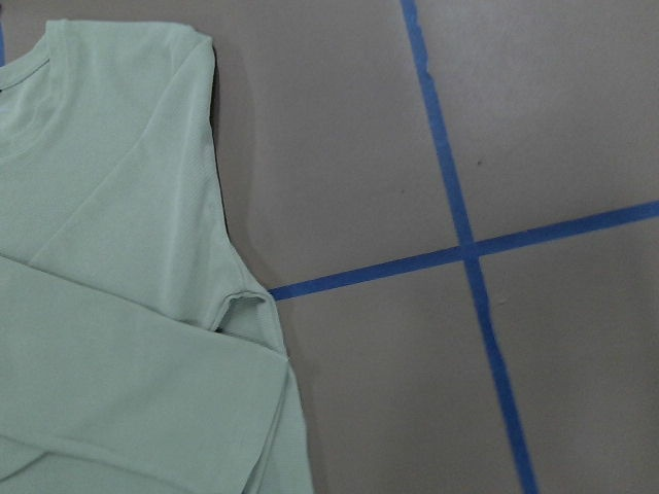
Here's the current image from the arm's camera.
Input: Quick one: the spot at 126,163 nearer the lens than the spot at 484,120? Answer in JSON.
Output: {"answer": false}
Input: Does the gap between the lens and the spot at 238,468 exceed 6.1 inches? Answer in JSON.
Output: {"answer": true}
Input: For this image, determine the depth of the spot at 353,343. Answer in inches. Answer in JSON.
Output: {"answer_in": 13}
